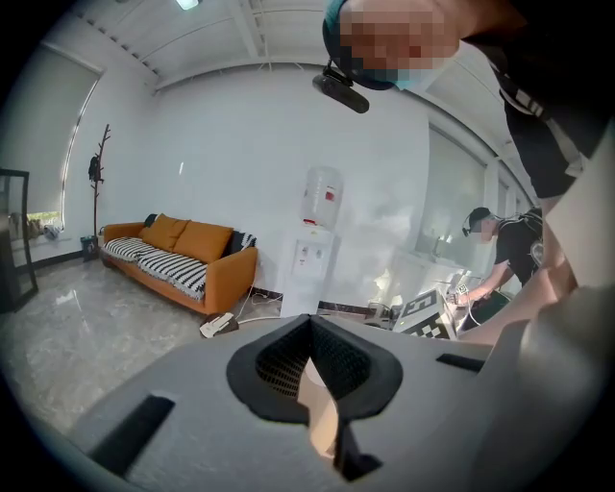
distance camera to the spot at pixel (337, 254) = 1.40 metres.
straight-line distance the spot at pixel (337, 254) to the spot at pixel (223, 126) = 1.88 metres.
measured distance the spot at pixel (284, 158) to the spot at pixel (391, 161) = 1.07 metres.
the spot at pixel (223, 126) observed depth = 1.20 metres.
